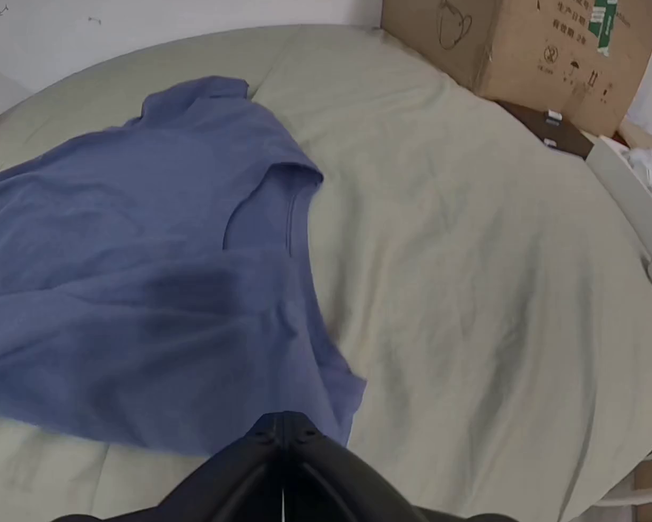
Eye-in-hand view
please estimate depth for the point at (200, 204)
24.4 centimetres
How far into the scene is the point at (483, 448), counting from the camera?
14.9 centimetres
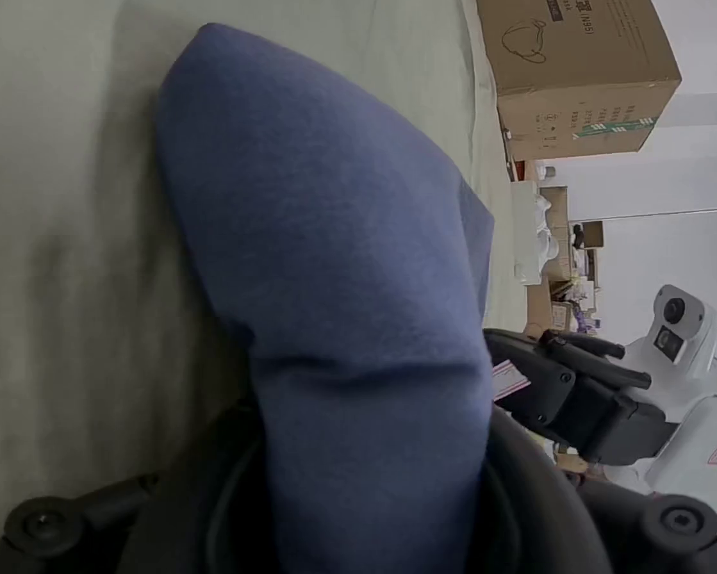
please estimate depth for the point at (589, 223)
276.8 centimetres
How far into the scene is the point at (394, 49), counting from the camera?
18.6 centimetres
